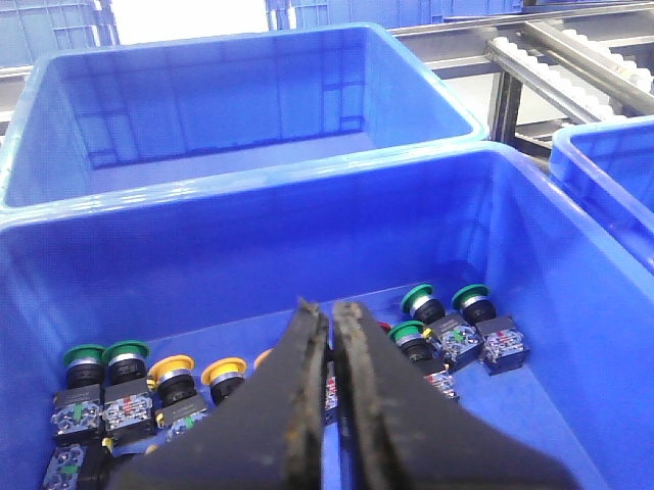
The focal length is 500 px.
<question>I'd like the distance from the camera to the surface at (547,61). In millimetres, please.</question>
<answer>1081 mm.</answer>
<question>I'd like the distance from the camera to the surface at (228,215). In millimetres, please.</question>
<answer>407 mm.</answer>
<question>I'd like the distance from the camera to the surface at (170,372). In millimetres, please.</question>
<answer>416 mm.</answer>
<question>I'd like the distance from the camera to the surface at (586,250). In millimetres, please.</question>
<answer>355 mm.</answer>
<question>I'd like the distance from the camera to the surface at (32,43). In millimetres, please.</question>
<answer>1211 mm.</answer>
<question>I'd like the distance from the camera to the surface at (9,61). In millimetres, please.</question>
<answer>1218 mm.</answer>
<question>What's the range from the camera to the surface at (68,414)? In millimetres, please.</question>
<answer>390 mm.</answer>
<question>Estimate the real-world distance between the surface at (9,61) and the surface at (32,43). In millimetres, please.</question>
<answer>72 mm.</answer>
